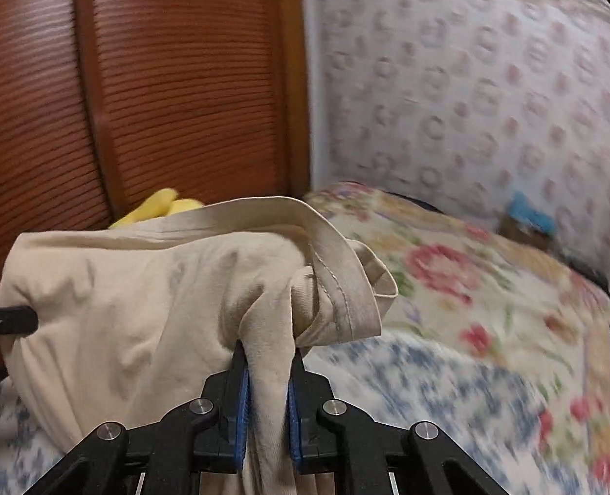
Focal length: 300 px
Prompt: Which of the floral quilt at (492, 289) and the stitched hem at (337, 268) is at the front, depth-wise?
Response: stitched hem

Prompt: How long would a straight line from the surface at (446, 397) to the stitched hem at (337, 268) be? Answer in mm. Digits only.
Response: 501

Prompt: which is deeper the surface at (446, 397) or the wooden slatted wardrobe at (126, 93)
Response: wooden slatted wardrobe at (126, 93)

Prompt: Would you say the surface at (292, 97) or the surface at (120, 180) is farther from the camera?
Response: surface at (292, 97)

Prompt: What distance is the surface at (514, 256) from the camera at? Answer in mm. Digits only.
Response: 940

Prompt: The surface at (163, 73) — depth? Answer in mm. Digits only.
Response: 686

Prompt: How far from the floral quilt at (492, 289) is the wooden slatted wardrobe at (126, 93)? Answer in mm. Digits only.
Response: 1191

